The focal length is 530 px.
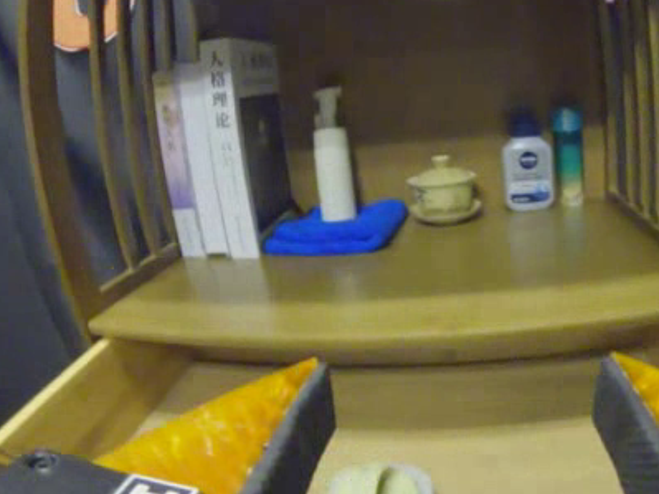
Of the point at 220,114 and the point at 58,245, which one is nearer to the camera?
the point at 58,245

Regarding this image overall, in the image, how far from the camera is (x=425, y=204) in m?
0.631

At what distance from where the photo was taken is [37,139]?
1.304ft

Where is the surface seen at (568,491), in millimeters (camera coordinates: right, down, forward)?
(154, 215, 322)

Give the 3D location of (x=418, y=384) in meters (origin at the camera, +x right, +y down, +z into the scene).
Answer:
(0.080, 0.158, 0.509)

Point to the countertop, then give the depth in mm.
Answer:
(458, 283), 465 mm

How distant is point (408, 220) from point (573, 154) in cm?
23.4

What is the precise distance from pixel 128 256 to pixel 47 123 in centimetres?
19.1

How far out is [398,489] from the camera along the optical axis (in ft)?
1.115

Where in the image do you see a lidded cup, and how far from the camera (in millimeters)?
(443,187), 612 millimeters

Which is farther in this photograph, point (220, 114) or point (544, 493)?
point (220, 114)

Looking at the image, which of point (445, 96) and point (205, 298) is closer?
point (205, 298)

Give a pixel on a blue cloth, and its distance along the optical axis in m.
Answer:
(336, 228), 0.599 m

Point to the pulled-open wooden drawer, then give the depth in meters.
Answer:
[483,448], 0.397 meters

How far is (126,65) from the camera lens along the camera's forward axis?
0.523 meters

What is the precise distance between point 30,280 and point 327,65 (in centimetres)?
99.0

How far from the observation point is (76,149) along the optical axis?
1120mm

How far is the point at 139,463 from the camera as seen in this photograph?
0.097 m

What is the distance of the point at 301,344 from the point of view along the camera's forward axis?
1.337 feet

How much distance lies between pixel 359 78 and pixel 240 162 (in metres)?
0.217

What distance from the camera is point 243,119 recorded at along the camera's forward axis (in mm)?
576

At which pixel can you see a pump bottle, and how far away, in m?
(334,159), 0.663 m

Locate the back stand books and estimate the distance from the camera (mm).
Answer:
(222, 146), 571 mm
